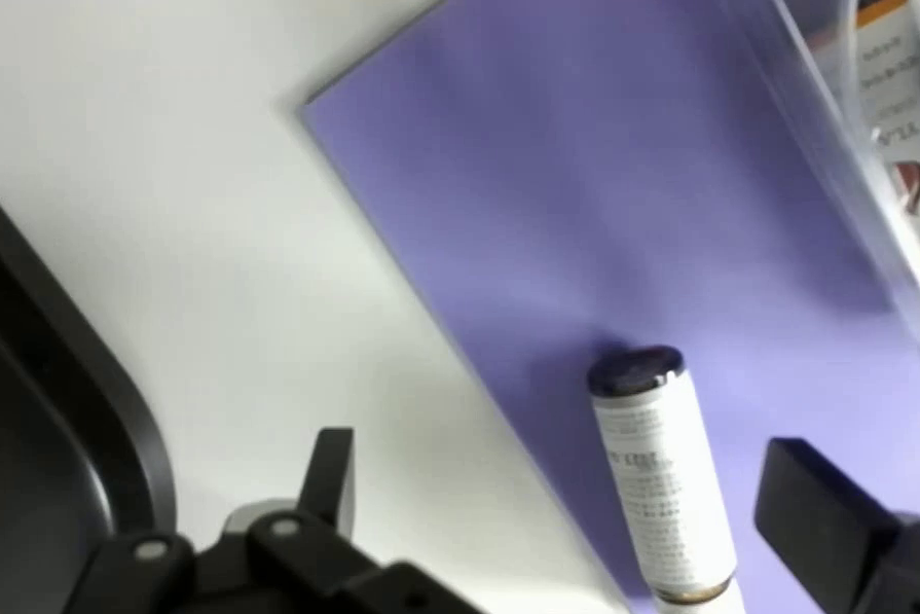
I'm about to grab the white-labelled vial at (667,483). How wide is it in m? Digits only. 0.023
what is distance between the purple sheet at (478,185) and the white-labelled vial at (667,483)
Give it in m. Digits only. 0.085
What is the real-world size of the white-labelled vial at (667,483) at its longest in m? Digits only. 0.066
